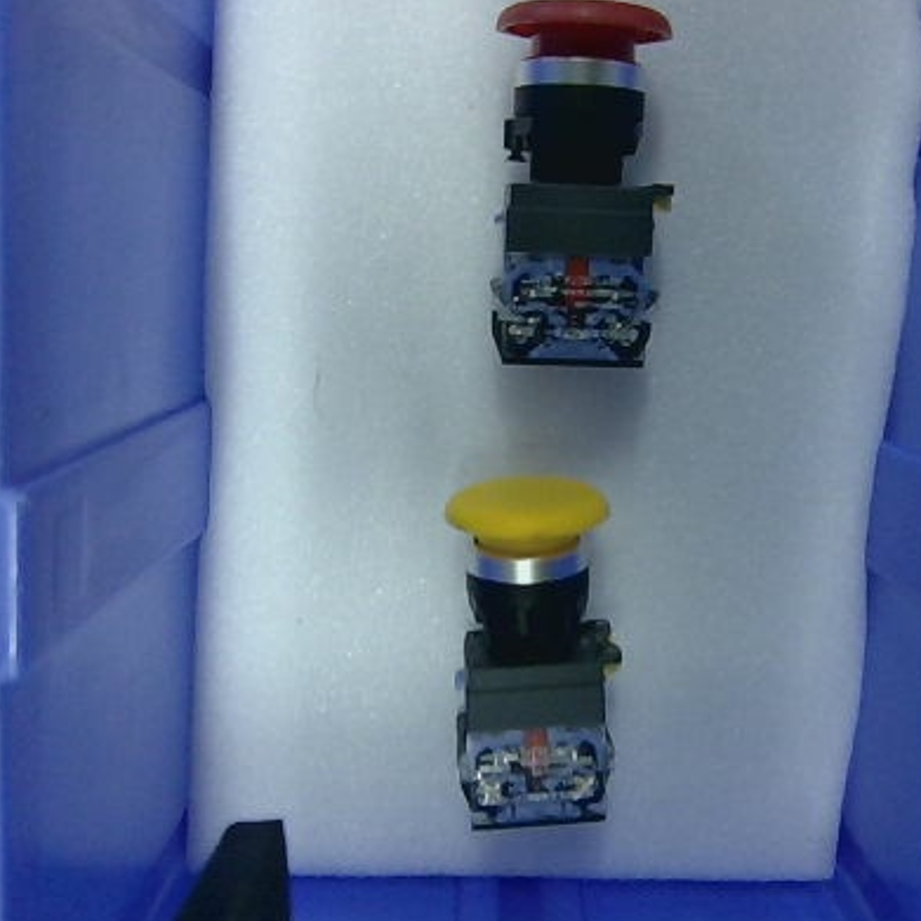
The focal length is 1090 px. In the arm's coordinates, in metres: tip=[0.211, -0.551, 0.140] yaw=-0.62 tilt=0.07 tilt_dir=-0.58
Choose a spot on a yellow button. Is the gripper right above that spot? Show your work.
Yellow button: at (526, 517)
Going straight down, the gripper lands at: (576, 654)
Error right in the picture ≈ -0.010 m
Error up in the picture ≈ 0.032 m
Picture right, in the arm's axes = (cos(yaw), sin(yaw)) = (cos(-0.62), sin(-0.62)) = (0.814, -0.581)
Picture up, in the arm's axes = (-sin(yaw), cos(yaw)) = (0.581, 0.814)
Move = error right * picture right + error up * picture up = -0.010 * (0.814, -0.581) + 0.032 * (0.581, 0.814) = (0.010, 0.032) m
Target = tip + move = (0.211, -0.551) + (0.010, 0.032) = (0.221, -0.519) m
Length of the move = sqrt(0.010^2 + 0.032^2) = 0.034 m
Lined up (within 0.02 m)? 0.034 >= 0.02, so no
